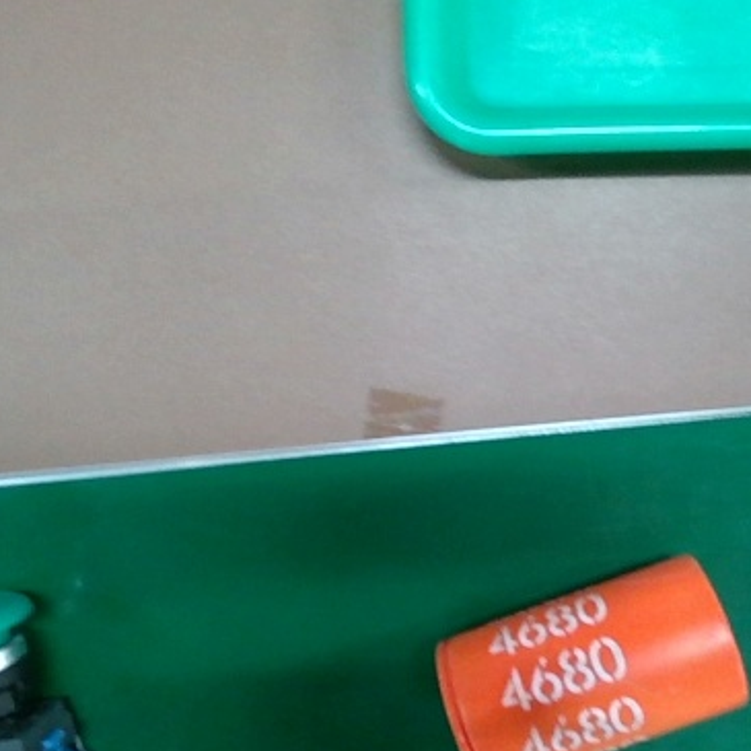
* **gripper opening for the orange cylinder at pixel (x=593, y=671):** 4.6 cm.
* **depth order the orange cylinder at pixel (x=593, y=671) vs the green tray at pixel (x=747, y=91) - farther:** The green tray.
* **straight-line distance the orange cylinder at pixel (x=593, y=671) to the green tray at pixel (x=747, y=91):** 21.8 cm.
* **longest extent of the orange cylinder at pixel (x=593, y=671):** 8.4 cm.
